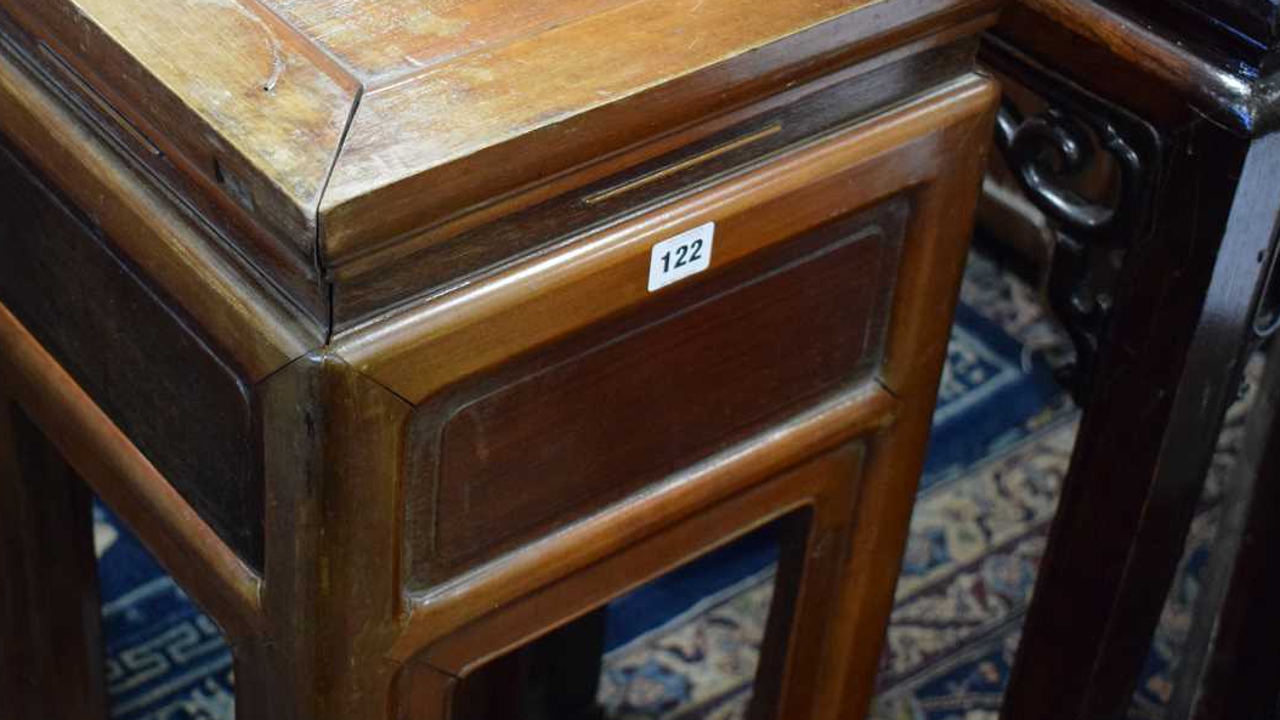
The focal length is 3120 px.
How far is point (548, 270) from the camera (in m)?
1.19
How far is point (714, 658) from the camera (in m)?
1.95
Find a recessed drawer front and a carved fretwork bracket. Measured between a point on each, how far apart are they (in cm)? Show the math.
Recessed drawer front: pixel (646, 390), depth ~ 126.5 cm
Carved fretwork bracket: pixel (1076, 192), depth ~ 153.2 cm
Offset in the image plane ~ 24.6 cm
Depth offset = 153.2 - 126.5 = 26.7 cm
Total distance = sqrt(offset in the image plane**2 + depth offset**2) = sqrt(24.6**2 + 26.7**2) = 36.3 cm
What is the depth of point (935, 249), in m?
1.31
